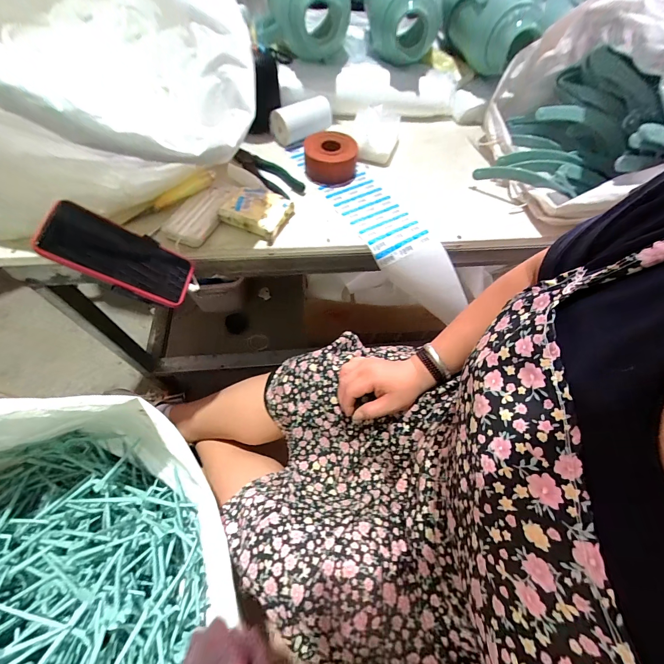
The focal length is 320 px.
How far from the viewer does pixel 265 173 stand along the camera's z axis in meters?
0.60

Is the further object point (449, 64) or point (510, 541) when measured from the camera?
point (449, 64)

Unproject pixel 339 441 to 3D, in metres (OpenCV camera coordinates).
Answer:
(0.012, 0.174, 0.504)

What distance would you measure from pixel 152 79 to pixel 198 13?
0.11 metres

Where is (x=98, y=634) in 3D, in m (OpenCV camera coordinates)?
(-0.316, 0.409, 0.430)

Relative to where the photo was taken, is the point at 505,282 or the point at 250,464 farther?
the point at 250,464

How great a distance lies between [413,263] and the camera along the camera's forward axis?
537 mm

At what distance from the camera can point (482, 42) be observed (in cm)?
66.6

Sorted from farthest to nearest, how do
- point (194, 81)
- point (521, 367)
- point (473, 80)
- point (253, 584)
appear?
point (473, 80) > point (194, 81) > point (253, 584) > point (521, 367)

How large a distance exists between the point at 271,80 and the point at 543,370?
74.0 centimetres

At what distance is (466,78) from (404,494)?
0.87 metres

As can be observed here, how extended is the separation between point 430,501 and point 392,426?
0.380 ft

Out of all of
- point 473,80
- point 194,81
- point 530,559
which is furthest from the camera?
point 473,80

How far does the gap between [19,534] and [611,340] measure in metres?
0.78

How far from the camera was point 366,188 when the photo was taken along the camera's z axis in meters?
0.60

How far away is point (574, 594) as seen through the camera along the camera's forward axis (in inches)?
6.39

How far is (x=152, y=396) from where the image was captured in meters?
0.72

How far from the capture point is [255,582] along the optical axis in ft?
1.24

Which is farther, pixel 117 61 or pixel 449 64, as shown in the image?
pixel 449 64

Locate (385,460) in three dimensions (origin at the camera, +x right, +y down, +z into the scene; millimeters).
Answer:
(81, 194, 481)

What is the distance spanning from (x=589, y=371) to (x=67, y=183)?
595mm

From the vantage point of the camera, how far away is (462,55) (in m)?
0.70

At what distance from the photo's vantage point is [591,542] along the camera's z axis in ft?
0.54
